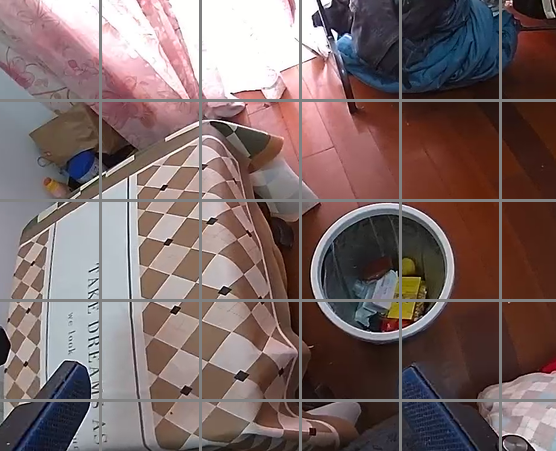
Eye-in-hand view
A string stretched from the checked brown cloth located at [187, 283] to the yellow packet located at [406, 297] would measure 46 cm.
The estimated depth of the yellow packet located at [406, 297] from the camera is 74 cm.
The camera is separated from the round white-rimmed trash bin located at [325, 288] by 66 cm.
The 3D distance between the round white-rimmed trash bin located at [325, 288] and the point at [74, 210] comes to 56 cm.
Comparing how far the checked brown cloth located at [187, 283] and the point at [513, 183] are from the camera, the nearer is the checked brown cloth located at [187, 283].
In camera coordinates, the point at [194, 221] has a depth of 58 cm.
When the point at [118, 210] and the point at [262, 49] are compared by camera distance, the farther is the point at [262, 49].
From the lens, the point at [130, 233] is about 63 cm away.
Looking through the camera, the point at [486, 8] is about 85 cm away.
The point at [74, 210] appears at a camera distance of 74 cm.
